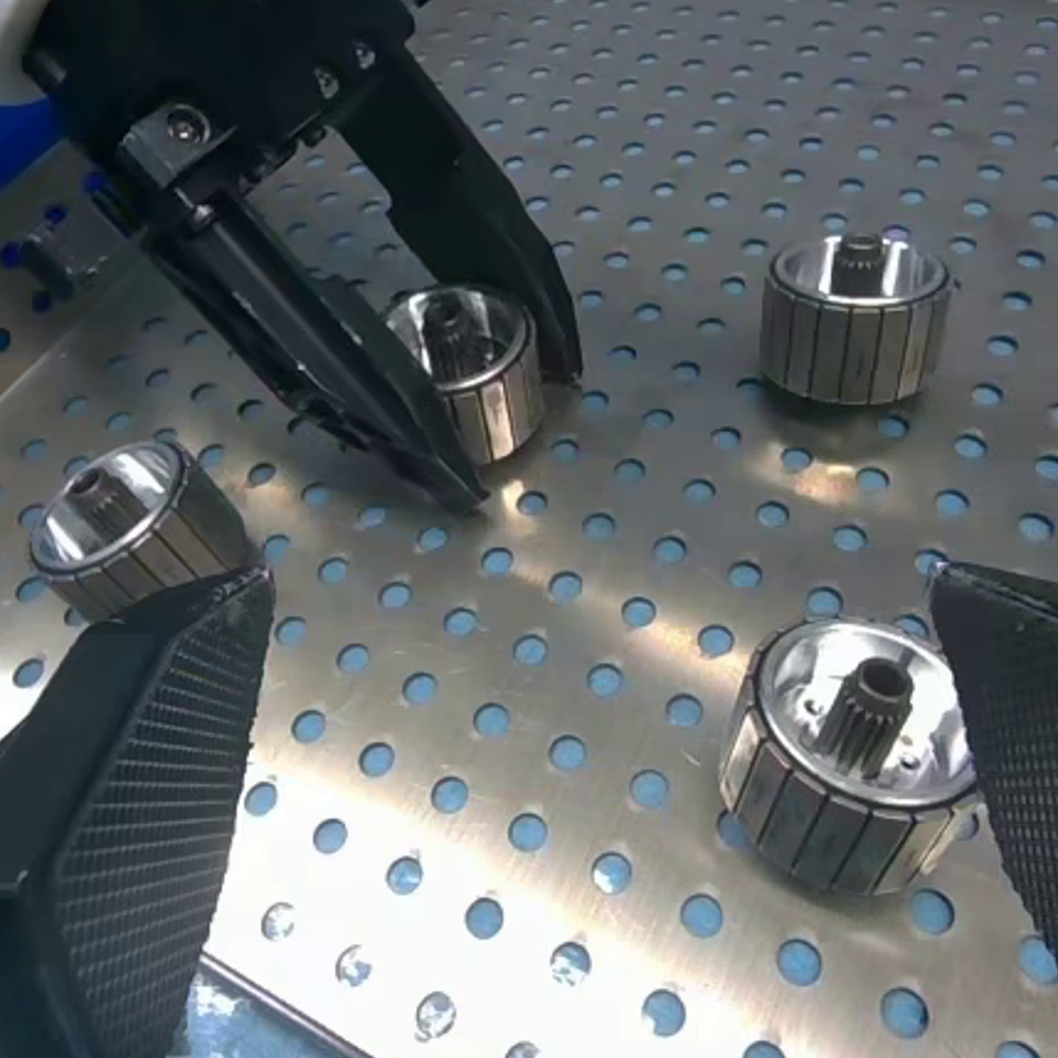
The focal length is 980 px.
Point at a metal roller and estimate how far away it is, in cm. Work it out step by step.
Pixel: (844, 753)
Edges: (812, 622), (873, 894)
Size in the image = sqrt((873 - 812)^2 + (894 - 622)^2) = 279 px
True size ≈ 4.2 cm
Distance = focal length * true size / size in the image = 980 * 4.2 / 279 = 14.8 cm
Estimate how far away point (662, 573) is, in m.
0.20
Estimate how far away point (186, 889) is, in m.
0.08
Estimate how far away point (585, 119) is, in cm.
30.6
